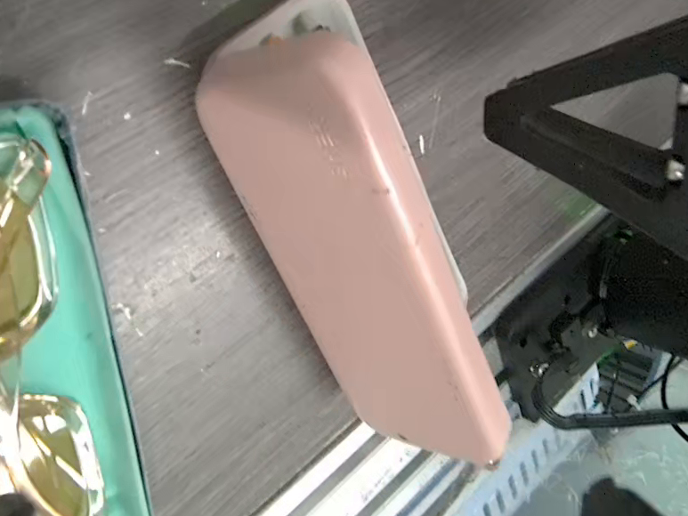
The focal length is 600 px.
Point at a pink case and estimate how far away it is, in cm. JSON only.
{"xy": [295, 111], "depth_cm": 17.3}
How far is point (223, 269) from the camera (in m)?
0.24
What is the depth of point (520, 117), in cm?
19.8
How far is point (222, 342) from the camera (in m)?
0.24
